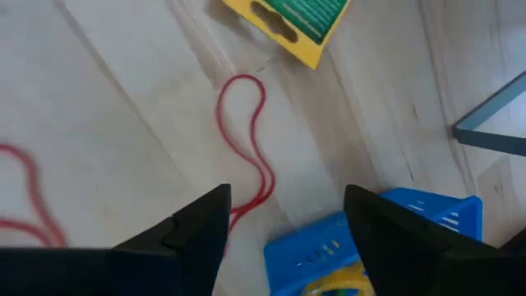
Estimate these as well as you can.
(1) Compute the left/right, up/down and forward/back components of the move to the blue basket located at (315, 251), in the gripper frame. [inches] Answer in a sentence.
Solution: The hand-frame displacement from the fingertips to the blue basket located at (315, 251) is 0.9 in to the right, 2.6 in down and 1.7 in forward.
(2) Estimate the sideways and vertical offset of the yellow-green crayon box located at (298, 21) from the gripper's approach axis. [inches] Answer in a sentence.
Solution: To center the yellow-green crayon box located at (298, 21) on the tool axis, the gripper moves 0.4 in to the right and 2.8 in up.
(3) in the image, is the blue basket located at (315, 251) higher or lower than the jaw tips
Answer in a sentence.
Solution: In the image, the blue basket located at (315, 251) appears lower than the jaw tips.
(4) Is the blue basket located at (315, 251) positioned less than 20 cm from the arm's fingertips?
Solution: yes
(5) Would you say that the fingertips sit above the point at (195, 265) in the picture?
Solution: Yes.
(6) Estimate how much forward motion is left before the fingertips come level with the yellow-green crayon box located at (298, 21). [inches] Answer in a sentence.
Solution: Measured along the approach axis, the fingertips are short of the yellow-green crayon box located at (298, 21) by 3.0 in.
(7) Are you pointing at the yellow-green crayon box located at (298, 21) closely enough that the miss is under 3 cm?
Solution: no
